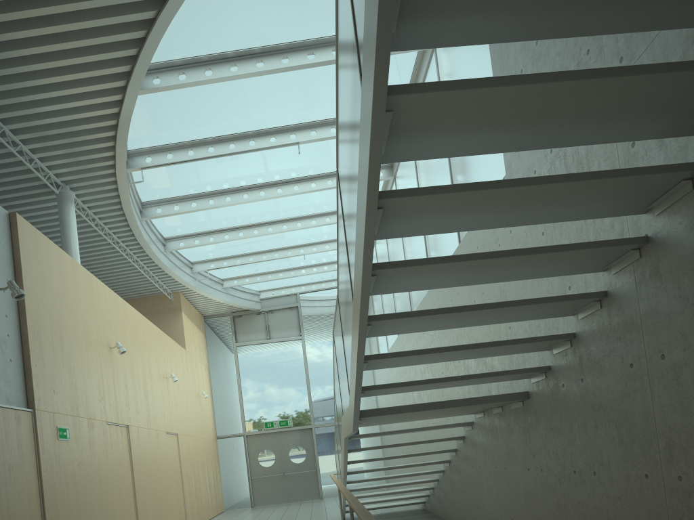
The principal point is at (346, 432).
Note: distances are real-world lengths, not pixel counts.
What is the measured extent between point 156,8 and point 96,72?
1042 mm

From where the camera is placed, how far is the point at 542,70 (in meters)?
4.07

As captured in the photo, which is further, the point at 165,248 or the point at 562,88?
the point at 165,248

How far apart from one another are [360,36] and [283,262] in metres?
12.7

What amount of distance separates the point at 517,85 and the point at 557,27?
22 cm

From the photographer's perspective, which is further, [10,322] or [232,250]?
[232,250]

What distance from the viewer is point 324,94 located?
771cm

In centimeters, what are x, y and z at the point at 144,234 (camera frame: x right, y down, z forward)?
(-355, -347, 1009)

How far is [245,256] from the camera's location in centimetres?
1342

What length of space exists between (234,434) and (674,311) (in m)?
14.5

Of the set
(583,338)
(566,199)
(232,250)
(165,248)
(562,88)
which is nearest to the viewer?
(562,88)

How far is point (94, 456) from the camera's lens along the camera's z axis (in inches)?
288

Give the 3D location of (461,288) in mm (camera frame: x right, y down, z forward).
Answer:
(1338, -1680, 6707)

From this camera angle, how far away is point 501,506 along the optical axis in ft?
20.3

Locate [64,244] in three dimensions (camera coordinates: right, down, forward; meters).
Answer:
(-3.80, -2.52, 7.73)

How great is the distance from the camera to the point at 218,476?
1609cm

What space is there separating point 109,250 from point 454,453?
722 centimetres

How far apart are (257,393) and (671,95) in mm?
14952

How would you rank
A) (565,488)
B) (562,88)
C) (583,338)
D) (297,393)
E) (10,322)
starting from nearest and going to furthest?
(562,88) → (583,338) → (565,488) → (10,322) → (297,393)

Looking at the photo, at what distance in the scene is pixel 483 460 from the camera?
6.64 m

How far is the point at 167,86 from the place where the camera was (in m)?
6.58

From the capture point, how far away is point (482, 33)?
6.61 ft

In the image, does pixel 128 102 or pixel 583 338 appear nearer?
pixel 583 338
